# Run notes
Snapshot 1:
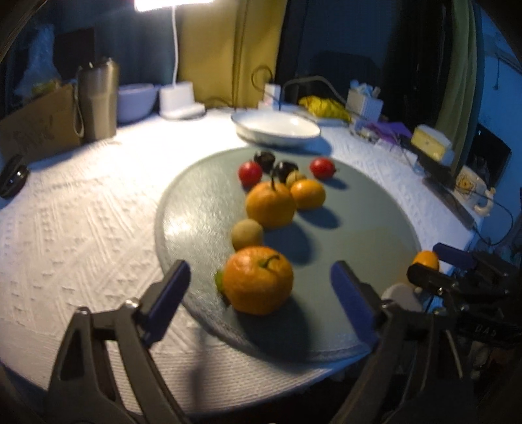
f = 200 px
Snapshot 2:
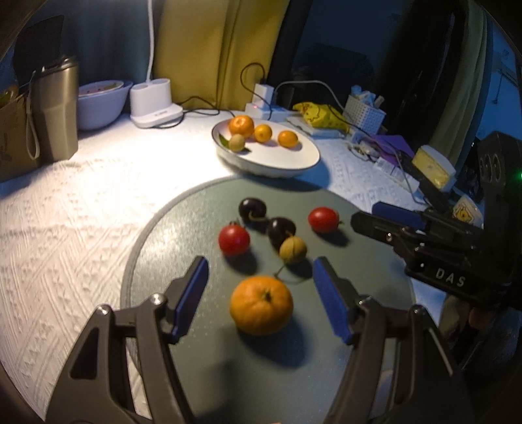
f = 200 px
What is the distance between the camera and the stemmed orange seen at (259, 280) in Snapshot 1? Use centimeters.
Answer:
10 centimetres
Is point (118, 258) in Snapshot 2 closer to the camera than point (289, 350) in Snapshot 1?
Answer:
no
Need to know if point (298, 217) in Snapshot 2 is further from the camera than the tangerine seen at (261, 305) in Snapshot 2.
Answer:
yes
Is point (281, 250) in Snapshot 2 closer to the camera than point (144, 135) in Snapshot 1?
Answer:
yes
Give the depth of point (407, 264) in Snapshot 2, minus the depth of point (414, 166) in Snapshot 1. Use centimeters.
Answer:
-29 centimetres
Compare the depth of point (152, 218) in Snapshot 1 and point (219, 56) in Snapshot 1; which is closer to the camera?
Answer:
point (152, 218) in Snapshot 1
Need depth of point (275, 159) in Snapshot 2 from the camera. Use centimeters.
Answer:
31 centimetres
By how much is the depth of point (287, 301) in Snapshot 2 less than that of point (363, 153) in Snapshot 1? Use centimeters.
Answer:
26 centimetres
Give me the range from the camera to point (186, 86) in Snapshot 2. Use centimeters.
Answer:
37 centimetres
